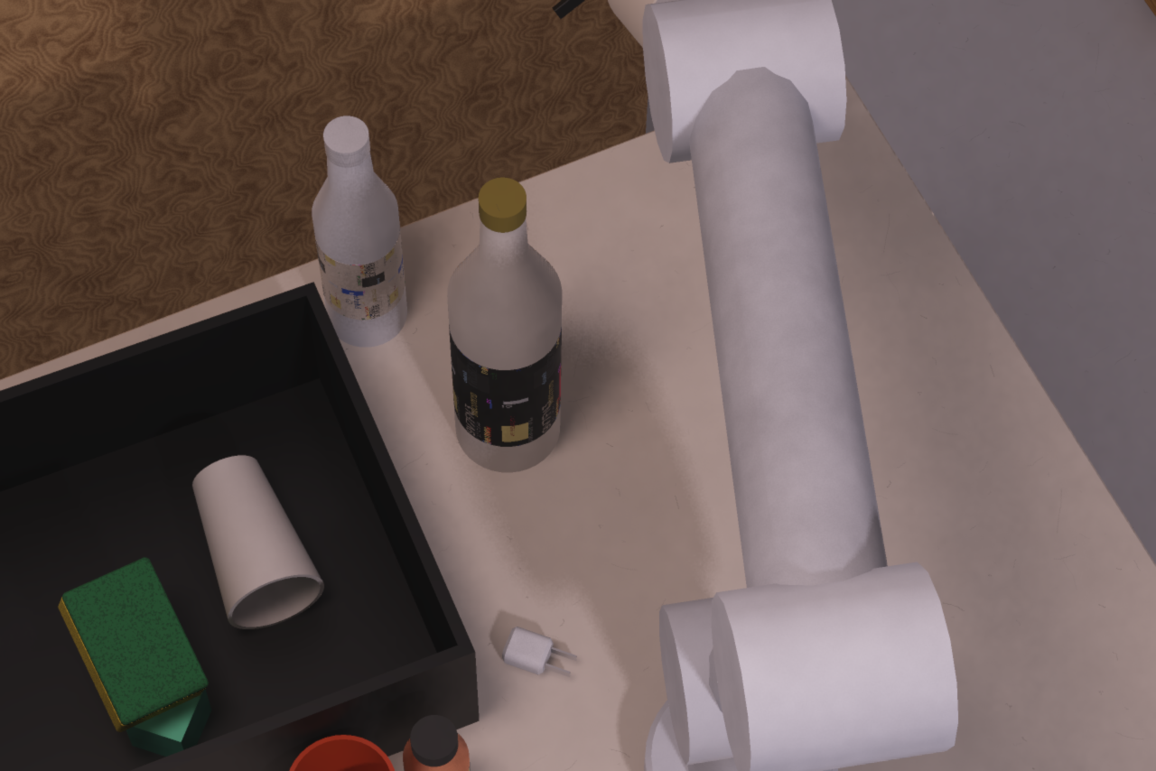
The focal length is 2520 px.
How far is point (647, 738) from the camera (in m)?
1.681
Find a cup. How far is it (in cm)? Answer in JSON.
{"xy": [253, 545], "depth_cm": 170.4}
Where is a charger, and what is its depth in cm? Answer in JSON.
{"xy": [532, 652], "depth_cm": 172.4}
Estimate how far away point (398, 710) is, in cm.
164.4
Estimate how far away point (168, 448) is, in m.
1.814
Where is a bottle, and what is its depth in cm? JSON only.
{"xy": [435, 747], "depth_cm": 158.8}
